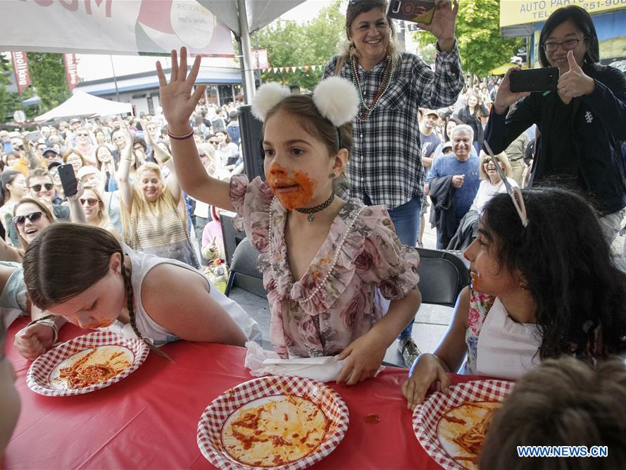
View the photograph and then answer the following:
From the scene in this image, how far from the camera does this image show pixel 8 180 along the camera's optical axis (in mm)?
4593

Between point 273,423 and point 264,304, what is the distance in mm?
1328

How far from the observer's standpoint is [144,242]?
3756 millimetres

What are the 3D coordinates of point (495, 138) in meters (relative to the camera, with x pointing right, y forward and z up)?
(0.91, 2.21, 0.48)

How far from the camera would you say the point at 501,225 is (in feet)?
3.97

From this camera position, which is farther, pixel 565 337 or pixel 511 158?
pixel 511 158

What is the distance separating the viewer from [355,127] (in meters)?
2.54

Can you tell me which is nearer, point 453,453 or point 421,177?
point 453,453

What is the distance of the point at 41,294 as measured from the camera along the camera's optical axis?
4.35ft

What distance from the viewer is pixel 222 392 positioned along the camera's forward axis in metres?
1.21

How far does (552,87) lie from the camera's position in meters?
1.99

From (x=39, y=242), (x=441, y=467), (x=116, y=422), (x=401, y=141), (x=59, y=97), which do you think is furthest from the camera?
(x=59, y=97)

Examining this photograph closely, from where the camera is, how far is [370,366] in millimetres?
1195

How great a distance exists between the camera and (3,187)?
15.1 feet

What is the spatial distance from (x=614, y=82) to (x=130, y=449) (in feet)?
7.80

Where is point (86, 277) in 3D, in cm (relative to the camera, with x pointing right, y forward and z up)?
(-70, 136, -13)

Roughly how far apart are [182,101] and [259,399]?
3.20ft

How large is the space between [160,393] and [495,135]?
6.25ft

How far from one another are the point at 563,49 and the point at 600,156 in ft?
1.73

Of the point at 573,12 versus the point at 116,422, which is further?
the point at 573,12

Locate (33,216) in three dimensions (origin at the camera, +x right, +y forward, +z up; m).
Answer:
(-1.81, 2.84, 0.12)

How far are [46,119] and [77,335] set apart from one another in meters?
16.3

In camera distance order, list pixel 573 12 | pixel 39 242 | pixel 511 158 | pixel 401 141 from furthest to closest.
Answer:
1. pixel 511 158
2. pixel 401 141
3. pixel 573 12
4. pixel 39 242
